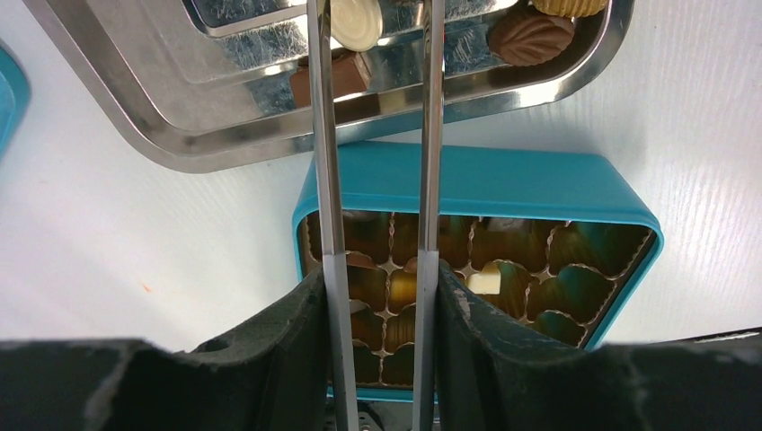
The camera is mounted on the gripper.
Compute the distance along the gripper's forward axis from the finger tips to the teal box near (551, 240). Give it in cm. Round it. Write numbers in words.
four centimetres
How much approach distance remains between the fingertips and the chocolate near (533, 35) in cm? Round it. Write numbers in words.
nine centimetres
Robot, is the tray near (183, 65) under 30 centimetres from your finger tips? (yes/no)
yes
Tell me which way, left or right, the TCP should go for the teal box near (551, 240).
right
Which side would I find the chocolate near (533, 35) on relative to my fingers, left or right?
right
